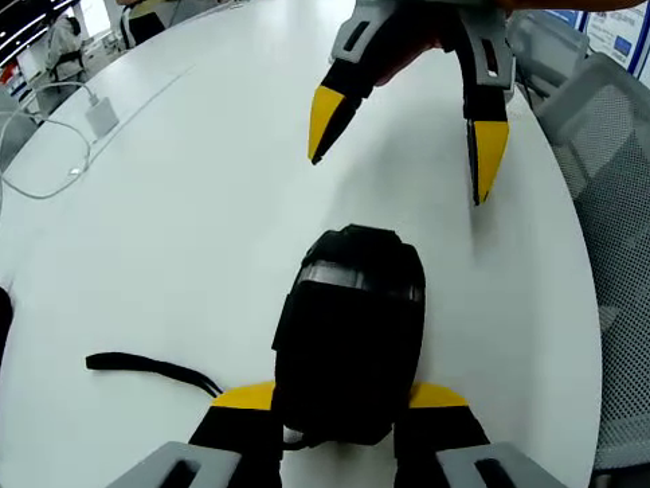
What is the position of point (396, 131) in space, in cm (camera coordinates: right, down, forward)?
(7.0, -11.4, 26.3)

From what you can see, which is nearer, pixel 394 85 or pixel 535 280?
pixel 535 280

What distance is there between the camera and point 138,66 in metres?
0.523

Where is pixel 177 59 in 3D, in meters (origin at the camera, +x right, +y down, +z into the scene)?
(-0.341, -0.412, 0.479)

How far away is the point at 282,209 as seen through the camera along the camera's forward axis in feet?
0.708

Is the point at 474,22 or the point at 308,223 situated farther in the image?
the point at 308,223

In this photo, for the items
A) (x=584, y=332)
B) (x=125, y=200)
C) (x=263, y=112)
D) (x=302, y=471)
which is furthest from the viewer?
(x=263, y=112)

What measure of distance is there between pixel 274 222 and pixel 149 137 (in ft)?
0.790

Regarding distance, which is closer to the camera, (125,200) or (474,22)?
(474,22)

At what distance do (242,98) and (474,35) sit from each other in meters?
0.285

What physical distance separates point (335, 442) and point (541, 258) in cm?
20.1

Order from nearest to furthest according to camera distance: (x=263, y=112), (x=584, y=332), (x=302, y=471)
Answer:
(x=302, y=471) → (x=584, y=332) → (x=263, y=112)

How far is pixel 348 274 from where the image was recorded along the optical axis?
79 mm

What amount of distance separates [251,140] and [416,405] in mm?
265

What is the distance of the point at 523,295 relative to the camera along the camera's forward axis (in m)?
0.166

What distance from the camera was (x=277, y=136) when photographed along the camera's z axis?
0.266m

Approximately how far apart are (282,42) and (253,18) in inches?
14.54

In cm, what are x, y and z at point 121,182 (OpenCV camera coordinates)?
(-23.0, -7.0, 25.5)

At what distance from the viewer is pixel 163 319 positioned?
17.3 cm

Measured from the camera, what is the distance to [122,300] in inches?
7.12

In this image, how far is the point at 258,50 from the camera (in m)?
0.433

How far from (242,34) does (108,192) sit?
0.525 meters

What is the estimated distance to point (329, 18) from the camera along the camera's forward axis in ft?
1.855
